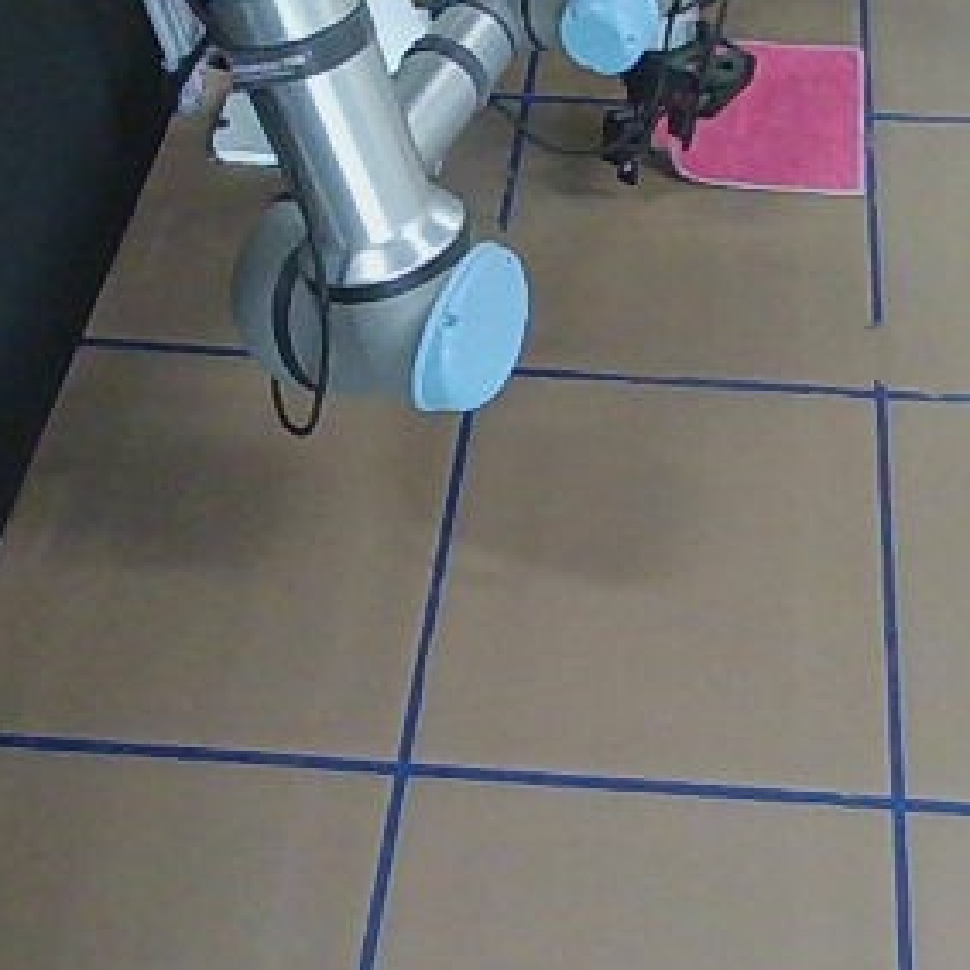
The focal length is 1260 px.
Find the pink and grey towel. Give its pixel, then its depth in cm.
(796, 121), 144.8 cm
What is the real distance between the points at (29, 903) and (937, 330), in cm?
95.1
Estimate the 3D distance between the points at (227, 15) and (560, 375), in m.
0.59
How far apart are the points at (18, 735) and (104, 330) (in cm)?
42.4
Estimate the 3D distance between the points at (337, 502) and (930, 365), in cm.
59.3
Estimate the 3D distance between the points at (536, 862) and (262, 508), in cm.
41.6
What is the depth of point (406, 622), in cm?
109.5
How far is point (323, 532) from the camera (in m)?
1.15
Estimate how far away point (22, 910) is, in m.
0.96
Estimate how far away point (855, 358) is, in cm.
126.2
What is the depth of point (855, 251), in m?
1.34
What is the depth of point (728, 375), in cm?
124.9
